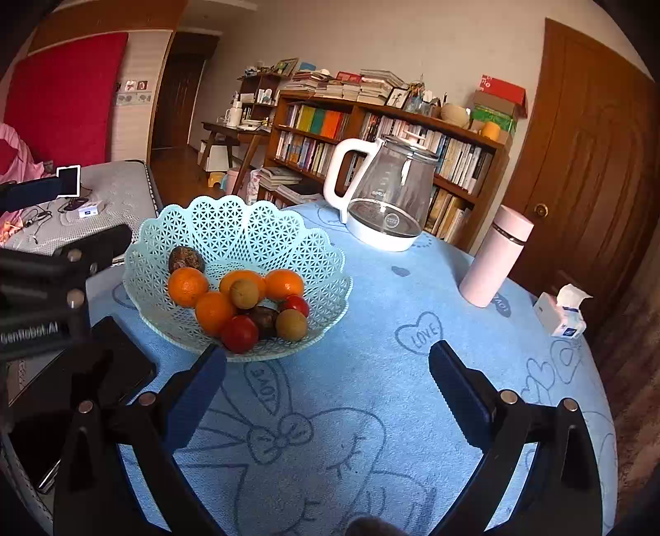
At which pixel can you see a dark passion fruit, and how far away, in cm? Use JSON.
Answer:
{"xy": [186, 259], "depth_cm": 22.2}

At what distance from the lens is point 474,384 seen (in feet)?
0.24

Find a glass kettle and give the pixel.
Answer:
[384,206]

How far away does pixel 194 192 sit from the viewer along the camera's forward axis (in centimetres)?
234.9

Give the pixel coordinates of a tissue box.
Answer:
[563,311]

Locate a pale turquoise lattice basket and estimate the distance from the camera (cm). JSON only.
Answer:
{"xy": [248, 223], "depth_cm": 29.9}

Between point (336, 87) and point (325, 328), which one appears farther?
point (336, 87)

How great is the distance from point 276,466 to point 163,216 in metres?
0.25

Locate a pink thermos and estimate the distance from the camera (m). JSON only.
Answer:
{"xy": [495, 256], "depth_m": 0.321}

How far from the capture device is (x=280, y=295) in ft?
0.77

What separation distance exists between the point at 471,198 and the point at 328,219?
791 millimetres

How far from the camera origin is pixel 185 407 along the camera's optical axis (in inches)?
2.60

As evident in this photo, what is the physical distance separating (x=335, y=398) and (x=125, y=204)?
1.41 meters

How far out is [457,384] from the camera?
0.08 m

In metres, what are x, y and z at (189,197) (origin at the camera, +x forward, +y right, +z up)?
(2.209, -1.394, 0.746)

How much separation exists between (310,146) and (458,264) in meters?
1.48

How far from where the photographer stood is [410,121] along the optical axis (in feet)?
3.43

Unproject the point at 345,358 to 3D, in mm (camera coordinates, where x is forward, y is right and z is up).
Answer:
(225, 17, -80)

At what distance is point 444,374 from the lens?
9.4 cm

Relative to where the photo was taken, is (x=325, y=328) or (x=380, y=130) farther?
(x=380, y=130)

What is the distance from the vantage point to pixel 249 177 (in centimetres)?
214.8

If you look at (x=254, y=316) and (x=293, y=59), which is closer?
(x=254, y=316)
